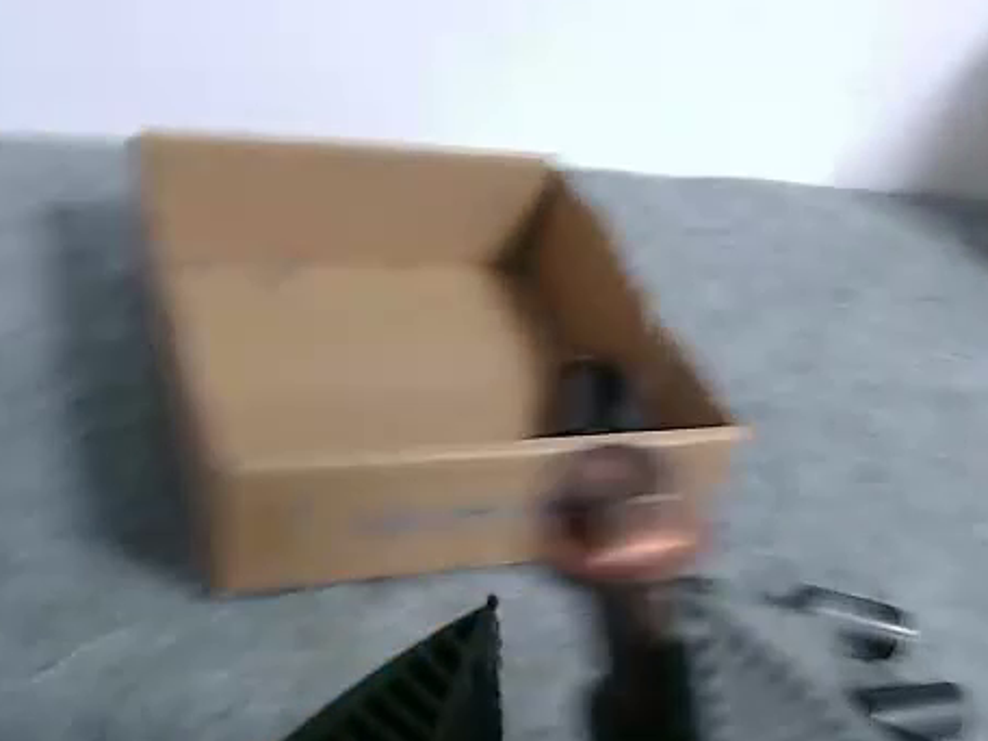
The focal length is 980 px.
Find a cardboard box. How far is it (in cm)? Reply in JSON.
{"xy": [371, 308], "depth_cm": 36.4}
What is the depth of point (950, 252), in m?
0.540
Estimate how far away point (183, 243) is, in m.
0.344
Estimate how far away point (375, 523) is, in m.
0.260
